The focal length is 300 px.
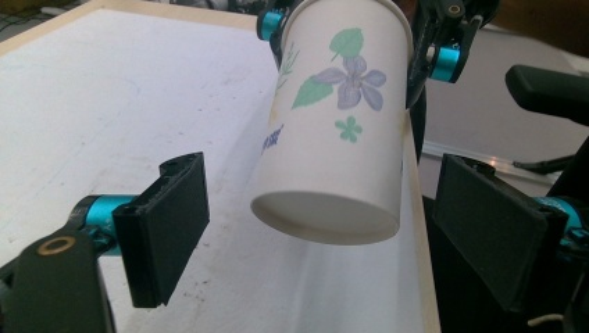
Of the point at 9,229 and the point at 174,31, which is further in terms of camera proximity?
the point at 174,31

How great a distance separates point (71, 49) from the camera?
0.403 meters

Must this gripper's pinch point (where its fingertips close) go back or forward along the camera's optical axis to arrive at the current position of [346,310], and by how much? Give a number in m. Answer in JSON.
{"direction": "forward", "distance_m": 0.081}

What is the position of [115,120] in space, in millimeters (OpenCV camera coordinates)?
(-184, -48, 309)

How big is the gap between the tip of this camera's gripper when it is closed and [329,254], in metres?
0.123

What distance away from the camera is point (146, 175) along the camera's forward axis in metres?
0.260

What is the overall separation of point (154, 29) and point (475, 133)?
1190 millimetres

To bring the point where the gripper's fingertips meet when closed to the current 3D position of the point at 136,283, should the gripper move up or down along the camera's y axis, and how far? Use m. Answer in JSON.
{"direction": "down", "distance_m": 0.021}

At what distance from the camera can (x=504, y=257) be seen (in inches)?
2.86

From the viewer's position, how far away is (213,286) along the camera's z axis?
0.198m

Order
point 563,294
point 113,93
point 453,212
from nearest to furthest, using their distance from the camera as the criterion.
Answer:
point 563,294
point 453,212
point 113,93

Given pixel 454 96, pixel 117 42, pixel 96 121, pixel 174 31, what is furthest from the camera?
pixel 454 96

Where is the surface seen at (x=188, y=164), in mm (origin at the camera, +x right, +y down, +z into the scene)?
(-33, -1, 93)

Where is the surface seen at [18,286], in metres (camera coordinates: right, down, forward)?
(-0.049, 0.021, 0.053)

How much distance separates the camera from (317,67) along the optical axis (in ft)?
0.373

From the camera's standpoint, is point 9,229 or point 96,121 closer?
point 9,229

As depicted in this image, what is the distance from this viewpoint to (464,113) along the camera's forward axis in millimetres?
1291

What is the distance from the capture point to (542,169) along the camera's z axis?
104.6 cm

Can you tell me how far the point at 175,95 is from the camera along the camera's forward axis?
0.346m

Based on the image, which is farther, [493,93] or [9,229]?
[493,93]

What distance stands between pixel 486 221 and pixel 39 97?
16.51 inches

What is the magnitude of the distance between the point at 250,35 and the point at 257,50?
5.6 cm

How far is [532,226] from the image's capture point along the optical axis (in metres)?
0.065

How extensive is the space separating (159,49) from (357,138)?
41.5 centimetres

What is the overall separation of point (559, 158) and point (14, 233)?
1385 mm

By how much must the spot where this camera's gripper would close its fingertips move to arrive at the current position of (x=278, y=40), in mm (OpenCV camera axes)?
(-18, -74, 47)

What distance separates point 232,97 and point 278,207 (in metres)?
0.269
